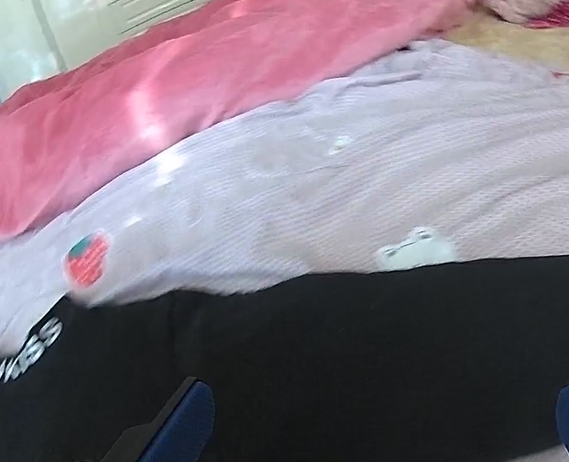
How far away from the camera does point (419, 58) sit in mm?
498

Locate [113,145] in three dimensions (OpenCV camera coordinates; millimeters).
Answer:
(-207, -102, 471)

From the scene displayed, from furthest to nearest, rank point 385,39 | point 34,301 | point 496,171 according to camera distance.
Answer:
1. point 385,39
2. point 34,301
3. point 496,171

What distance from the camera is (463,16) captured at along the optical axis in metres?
0.635

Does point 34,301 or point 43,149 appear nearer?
point 34,301

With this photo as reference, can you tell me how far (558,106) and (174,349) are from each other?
15.65 inches

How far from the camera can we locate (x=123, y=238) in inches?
15.91

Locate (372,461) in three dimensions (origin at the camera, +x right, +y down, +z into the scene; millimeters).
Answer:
(36, 106, 172)

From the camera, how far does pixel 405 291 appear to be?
246mm

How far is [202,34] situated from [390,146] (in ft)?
1.070

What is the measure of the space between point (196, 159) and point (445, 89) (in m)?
0.283

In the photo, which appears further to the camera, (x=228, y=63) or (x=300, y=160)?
(x=228, y=63)

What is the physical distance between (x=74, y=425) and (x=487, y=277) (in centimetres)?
29.7

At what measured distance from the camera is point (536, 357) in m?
0.180

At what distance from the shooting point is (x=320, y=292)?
266 millimetres

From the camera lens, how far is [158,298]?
314 millimetres

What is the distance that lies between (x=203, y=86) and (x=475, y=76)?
0.314 metres

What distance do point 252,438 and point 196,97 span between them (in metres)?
0.386

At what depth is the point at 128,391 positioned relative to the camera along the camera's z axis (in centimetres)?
25.6

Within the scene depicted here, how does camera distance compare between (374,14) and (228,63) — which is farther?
(374,14)

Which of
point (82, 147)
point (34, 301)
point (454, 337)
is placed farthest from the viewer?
point (82, 147)

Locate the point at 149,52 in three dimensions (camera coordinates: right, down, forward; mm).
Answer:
(-191, -235, 516)

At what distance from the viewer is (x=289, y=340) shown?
246 millimetres
